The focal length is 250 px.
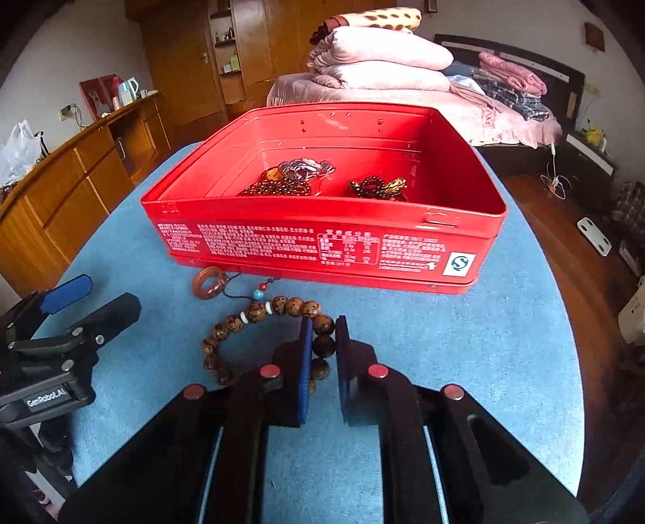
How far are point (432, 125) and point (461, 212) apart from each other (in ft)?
0.686

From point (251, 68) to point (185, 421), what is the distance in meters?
3.493

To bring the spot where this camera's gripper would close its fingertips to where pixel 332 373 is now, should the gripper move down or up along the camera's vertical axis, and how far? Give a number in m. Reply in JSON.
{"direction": "down", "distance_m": 0.022}

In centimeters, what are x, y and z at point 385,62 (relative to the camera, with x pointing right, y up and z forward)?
(27.4, 90.1, 80.6)

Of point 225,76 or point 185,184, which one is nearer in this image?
point 185,184

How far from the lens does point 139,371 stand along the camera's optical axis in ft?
0.417

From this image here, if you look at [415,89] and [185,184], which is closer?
[185,184]

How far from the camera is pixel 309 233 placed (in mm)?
135

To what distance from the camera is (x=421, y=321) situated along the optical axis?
14.1cm

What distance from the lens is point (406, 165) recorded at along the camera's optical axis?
0.887 ft

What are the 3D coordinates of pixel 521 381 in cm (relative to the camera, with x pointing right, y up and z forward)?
(12.2, -7.2, 10.3)

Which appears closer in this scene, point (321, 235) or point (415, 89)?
point (321, 235)

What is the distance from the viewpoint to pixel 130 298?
11.1 centimetres

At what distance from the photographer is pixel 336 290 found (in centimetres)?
16.2

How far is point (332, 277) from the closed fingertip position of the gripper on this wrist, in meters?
0.042

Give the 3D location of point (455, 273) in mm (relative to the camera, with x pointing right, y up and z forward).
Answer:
(80, -5, 135)

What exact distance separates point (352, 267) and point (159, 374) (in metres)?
0.148

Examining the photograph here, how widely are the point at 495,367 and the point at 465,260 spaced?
7.0cm

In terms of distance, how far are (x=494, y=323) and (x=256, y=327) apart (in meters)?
0.156

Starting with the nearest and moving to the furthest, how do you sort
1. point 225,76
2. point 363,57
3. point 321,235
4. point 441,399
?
point 441,399 < point 321,235 < point 363,57 < point 225,76

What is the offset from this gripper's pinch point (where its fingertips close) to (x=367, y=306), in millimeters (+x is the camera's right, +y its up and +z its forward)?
(26, 10, 24)

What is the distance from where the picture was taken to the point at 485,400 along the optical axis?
102 millimetres

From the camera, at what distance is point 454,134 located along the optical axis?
0.183m

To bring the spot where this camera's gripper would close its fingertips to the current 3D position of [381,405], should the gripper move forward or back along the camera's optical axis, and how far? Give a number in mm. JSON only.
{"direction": "back", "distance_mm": 64}

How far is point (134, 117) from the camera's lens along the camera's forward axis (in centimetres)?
114.0

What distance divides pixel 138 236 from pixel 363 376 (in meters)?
0.288

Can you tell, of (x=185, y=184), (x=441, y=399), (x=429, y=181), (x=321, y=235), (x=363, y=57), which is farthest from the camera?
(x=363, y=57)
